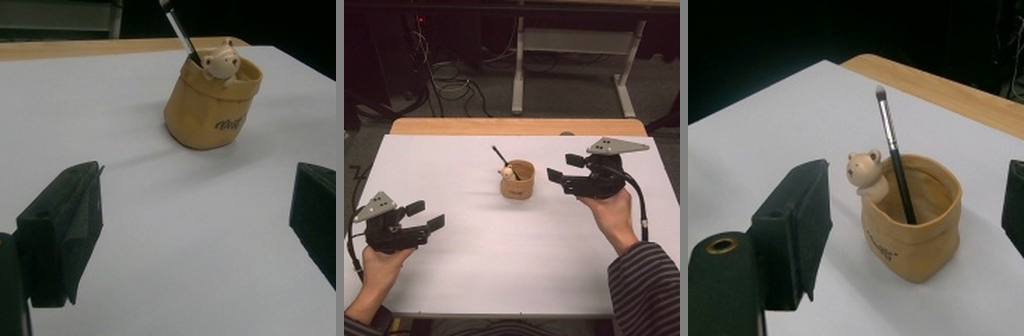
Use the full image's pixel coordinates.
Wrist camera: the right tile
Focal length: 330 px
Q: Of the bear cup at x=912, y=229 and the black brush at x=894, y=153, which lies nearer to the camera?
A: the bear cup
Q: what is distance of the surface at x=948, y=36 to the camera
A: 146.1 centimeters
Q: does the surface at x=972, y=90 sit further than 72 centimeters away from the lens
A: no
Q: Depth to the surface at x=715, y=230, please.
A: 34.7 centimeters
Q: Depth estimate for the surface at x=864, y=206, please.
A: 25.0 centimeters
